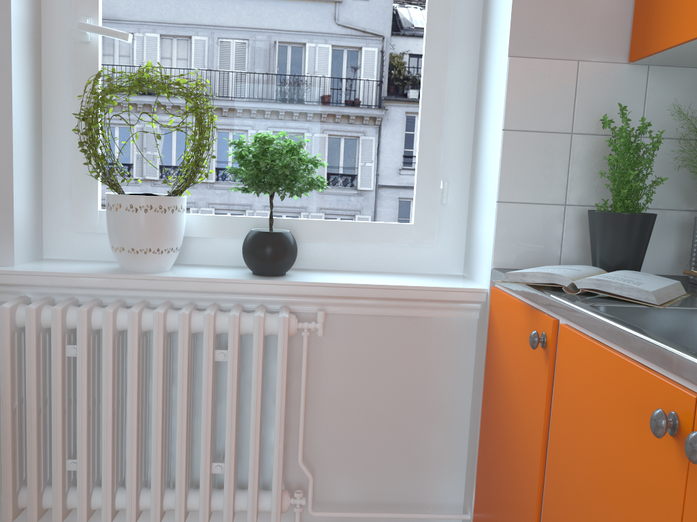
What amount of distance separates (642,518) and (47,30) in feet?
6.07

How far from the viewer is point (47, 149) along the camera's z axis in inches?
70.0

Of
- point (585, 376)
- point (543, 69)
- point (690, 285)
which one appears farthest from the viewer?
point (543, 69)

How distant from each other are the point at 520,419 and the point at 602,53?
96 cm

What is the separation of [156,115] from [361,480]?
1.22 m

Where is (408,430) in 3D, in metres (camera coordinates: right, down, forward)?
(0.22, 0.51, 1.74)

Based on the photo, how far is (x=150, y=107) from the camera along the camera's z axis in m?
1.76

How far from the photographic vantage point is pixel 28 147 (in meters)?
1.68

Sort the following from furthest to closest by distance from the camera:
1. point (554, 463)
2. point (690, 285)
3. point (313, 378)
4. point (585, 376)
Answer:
point (313, 378) > point (690, 285) > point (554, 463) > point (585, 376)

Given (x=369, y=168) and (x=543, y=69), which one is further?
(x=369, y=168)

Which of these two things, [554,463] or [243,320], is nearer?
[554,463]

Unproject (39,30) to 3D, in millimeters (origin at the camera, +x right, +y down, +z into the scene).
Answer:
(-832, -639, 1724)

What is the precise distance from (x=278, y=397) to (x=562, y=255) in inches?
33.2

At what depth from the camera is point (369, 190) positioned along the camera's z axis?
1.82 meters

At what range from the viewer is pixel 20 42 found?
5.28ft

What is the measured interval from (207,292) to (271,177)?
0.36 metres

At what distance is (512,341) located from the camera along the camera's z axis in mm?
1435

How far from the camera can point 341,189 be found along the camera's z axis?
1.82 meters

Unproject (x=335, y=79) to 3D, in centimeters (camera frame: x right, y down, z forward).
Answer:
(1, -52, 178)

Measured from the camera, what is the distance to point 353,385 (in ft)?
5.64

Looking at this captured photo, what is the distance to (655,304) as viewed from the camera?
3.74 ft

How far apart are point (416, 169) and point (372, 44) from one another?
0.39 metres

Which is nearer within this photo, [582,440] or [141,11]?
[582,440]
